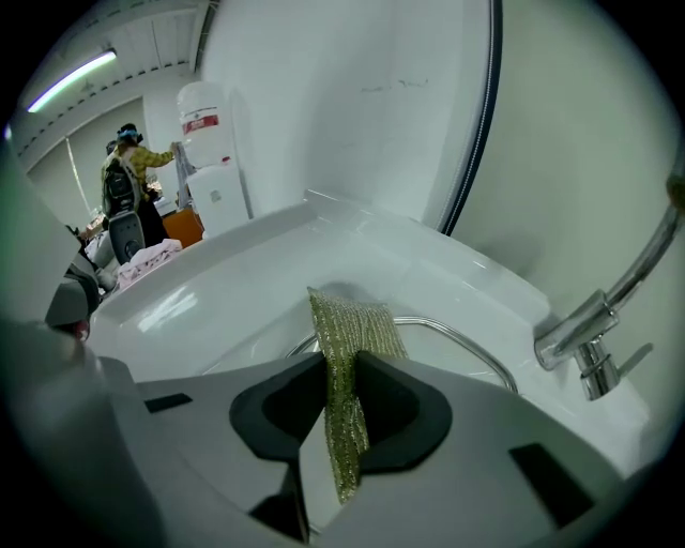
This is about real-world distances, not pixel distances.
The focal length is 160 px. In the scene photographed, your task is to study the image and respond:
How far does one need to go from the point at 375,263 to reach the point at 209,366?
24.0cm

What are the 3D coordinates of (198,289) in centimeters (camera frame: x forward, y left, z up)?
(18.0, 20.2, -2.3)

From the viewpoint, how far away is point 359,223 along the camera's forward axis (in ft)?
0.923

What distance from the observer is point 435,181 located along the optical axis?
18.7cm

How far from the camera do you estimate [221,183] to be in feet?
2.254

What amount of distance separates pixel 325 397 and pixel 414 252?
215mm

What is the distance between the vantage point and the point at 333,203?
30.9cm

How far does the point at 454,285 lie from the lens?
0.196 m

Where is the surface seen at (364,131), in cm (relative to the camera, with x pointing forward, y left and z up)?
(21.6, -3.4, 23.3)

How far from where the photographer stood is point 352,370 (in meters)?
0.097

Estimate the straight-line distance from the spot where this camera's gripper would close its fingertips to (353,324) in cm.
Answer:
2.2

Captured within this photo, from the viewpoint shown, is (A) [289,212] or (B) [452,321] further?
(A) [289,212]

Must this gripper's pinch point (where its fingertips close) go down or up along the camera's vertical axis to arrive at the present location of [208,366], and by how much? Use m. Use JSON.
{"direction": "down", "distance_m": 0.040}

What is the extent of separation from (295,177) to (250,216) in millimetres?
682

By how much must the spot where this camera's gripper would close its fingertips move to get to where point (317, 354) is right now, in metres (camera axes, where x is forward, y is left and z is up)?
(-0.011, 0.010, 0.001)

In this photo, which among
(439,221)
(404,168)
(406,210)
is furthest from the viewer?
(439,221)

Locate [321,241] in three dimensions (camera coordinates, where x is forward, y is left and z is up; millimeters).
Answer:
(280, 39, 55)

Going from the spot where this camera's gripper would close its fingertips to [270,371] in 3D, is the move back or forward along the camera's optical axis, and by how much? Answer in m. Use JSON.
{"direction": "back", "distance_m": 0.039}

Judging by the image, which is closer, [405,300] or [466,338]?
[466,338]

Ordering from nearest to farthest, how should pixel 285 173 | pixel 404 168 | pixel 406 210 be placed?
pixel 404 168
pixel 406 210
pixel 285 173

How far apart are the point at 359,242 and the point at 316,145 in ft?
0.815

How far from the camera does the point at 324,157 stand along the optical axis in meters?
0.304

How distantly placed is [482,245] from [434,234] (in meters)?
0.174

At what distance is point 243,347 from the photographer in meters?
0.143

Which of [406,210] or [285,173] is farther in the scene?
[285,173]

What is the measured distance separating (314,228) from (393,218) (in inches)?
6.05

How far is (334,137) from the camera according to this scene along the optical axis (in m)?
0.261
